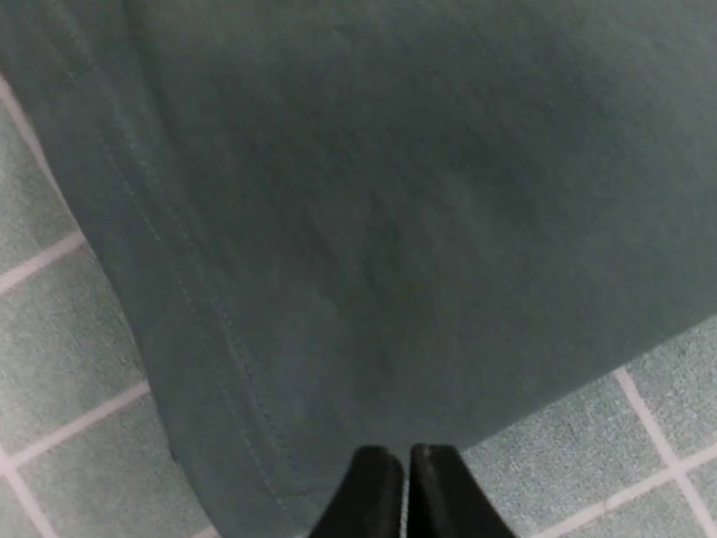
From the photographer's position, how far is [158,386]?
0.663 feet

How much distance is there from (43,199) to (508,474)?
131 millimetres

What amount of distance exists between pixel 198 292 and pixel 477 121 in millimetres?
78

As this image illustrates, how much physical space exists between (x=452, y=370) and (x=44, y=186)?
0.357ft

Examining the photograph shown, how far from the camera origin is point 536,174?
0.194m

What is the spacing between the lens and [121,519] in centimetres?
20.9

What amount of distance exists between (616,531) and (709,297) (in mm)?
59

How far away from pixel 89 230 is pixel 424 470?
5.15 inches

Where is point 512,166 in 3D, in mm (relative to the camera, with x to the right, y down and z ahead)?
(36, -24, 195)

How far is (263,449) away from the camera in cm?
20.3

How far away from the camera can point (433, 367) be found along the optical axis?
19.7cm

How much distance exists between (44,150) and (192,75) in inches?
1.59

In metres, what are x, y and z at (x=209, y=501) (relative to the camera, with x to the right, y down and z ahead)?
(-0.036, 0.056, 0.201)

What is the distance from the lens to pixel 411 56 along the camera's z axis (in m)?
0.197

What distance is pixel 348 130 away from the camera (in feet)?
0.651

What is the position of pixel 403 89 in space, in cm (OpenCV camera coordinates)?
(1.0, -4.2, 19.7)

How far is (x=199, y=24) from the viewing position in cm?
20.2

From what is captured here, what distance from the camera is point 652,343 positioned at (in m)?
0.192
